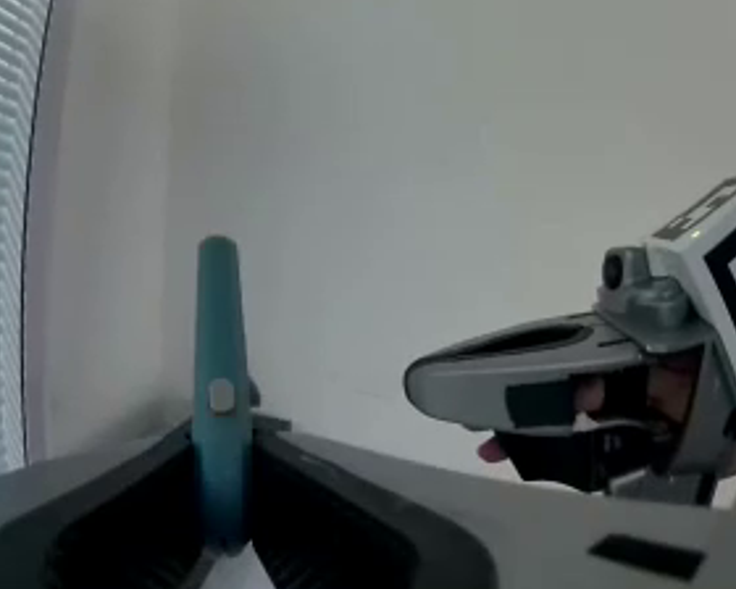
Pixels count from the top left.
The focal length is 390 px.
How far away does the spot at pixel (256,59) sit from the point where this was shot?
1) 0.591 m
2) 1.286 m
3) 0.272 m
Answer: 1
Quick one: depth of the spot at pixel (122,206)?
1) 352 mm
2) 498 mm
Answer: 2
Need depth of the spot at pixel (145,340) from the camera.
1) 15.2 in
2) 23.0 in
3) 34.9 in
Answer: 2
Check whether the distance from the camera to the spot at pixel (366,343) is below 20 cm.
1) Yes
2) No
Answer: 2
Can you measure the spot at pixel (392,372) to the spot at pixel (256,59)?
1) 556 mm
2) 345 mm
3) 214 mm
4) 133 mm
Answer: 1
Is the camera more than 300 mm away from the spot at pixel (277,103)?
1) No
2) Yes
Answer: 2
